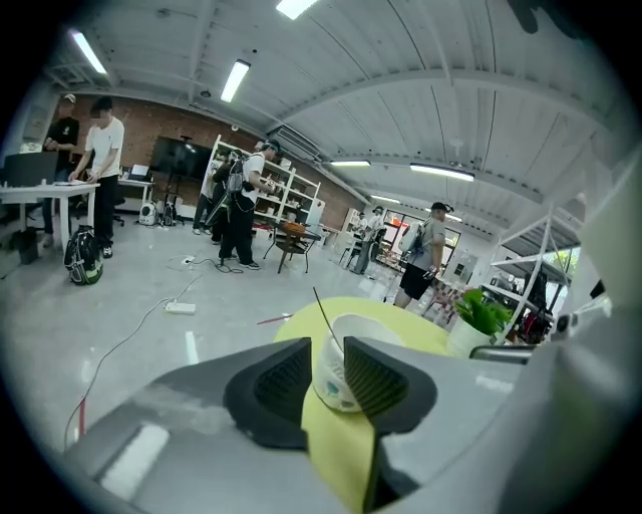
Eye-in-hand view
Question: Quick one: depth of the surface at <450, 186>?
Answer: 2.73 m.

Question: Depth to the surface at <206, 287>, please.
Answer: 1.20 m.

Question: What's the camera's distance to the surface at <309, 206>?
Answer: 4.37 m.

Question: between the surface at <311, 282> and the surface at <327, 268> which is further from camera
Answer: The surface at <327, 268>.

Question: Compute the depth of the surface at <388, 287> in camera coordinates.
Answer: 3.31 m.

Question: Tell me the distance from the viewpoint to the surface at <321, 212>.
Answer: 4.73 m.

